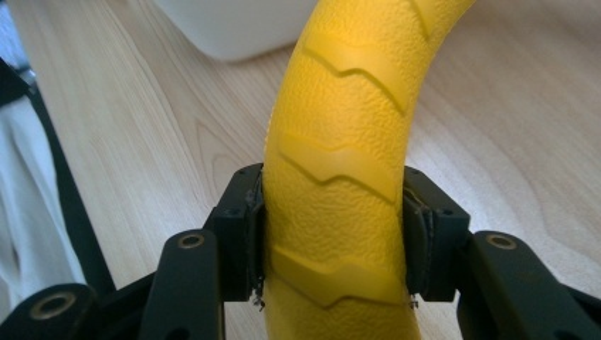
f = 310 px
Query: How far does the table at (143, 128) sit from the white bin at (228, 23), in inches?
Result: Somewhere around 4.0 in.
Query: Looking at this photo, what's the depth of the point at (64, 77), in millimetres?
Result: It's 250 mm away.
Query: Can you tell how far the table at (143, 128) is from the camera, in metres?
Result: Looks like 0.221 m.
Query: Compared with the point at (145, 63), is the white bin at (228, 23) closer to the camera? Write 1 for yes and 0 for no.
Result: 1
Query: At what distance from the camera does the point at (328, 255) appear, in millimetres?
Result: Maybe 67 mm.
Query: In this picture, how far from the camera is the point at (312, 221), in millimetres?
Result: The point at (312, 221) sits about 68 mm away.
